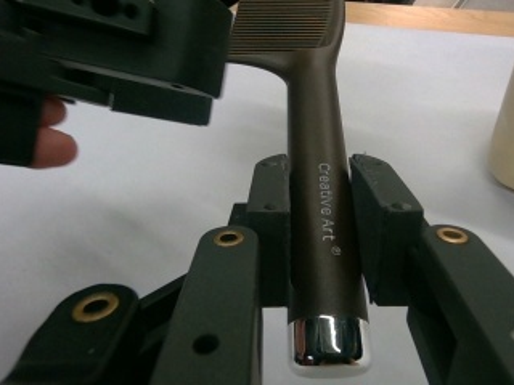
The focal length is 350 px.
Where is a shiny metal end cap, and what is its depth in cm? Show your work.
Location: (326, 337)
Endpoints: (291, 346), (368, 346)
Size in the image = 368 - 291 = 77 px
True size ≈ 1.7 cm
Distance = focal length × true size / size in the image = 350 × 1.7 / 77 = 7.7 cm
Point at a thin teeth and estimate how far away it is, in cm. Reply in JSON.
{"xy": [277, 24], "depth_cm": 14.1}
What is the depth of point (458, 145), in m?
0.220
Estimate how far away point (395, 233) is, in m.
0.075
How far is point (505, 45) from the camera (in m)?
0.288
